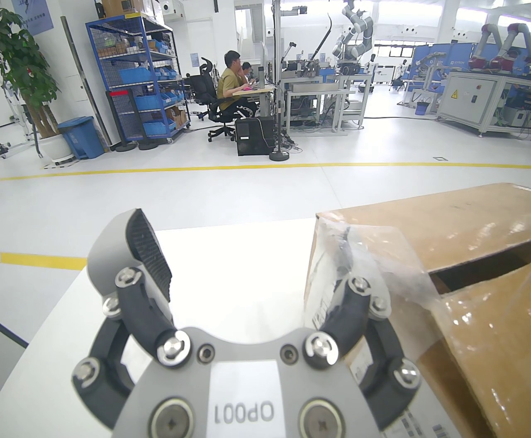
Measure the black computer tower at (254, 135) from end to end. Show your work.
Actual size ≈ 48.5 cm
Edges: (235, 136), (273, 135)
Size in pixels = √((273 - 235)² + (136 - 135)²) = 38 px
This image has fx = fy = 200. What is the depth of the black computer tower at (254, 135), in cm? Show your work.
Depth = focal length · actual size / size in pixels = 200 · 48.5 / 38 = 255.3 cm
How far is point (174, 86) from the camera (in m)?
3.608
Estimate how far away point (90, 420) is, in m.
0.204
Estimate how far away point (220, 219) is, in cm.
159.4
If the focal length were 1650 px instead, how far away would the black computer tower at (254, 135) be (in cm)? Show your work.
Depth = focal length · actual size / size in pixels = 1650 · 48.5 / 38 = 2105.9 cm
